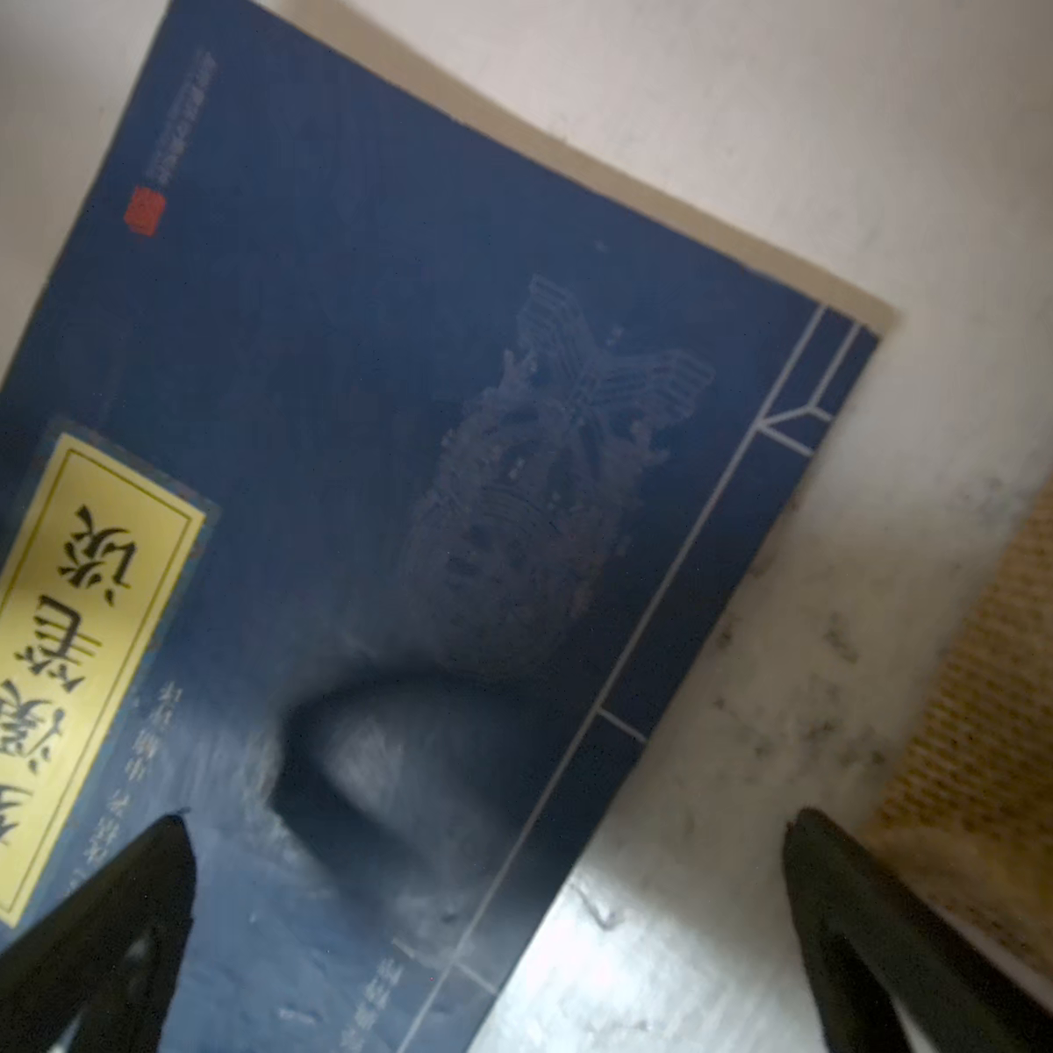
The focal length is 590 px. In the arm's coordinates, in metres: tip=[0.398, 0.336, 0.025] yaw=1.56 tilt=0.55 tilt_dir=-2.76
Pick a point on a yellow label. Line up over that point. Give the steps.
Yellow label: at (91, 572)
Going straight down, the gripper lands at: (491, 828)
Error right in the picture ≈ -0.077 m
Error up in the picture ≈ 0.040 m
Picture right, in the arm's axes = (cos(yaw), sin(yaw)) = (cos(1.56), sin(1.56)) = (0.011, 1.000)
Picture up, in the arm's axes = (-sin(yaw), cos(yaw)) = (-1.000, 0.011)
Move = error right × picture right + error up × picture up = -0.077 × (0.011, 1.000) + 0.040 × (-1.000, 0.011) = (-0.041, -0.077) m
Target = tip + move = (0.398, 0.336) + (-0.041, -0.077) = (0.357, 0.259) m
Length of the move = √((-0.041)² + (-0.077)²) = 0.087 m
Already lined up (within 0.02 m)? 0.087 ≥ 0.02, so no
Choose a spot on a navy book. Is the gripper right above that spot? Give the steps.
Navy book: at (407, 426)
Going straight down, the gripper lands at: (491, 828)
Error right in the picture ≈ -0.015 m
Error up in the picture ≈ 0.066 m
Picture right, in the arm's axes = (cos(yaw), sin(yaw)) = (cos(1.56), sin(1.56)) = (0.011, 1.000)
Picture up, in the arm's axes = (-sin(yaw), cos(yaw)) = (-1.000, 0.011)
Move = error right × picture right + error up × picture up = -0.015 × (0.011, 1.000) + 0.066 × (-1.000, 0.011) = (-0.066, -0.014) m
Target = tip + move = (0.398, 0.336) + (-0.066, -0.014) = (0.332, 0.322) m
Length of the move = √((-0.066)² + (-0.014)²) = 0.067 m
Lined up (within 0.02 m)? 0.067 ≥ 0.02, so no
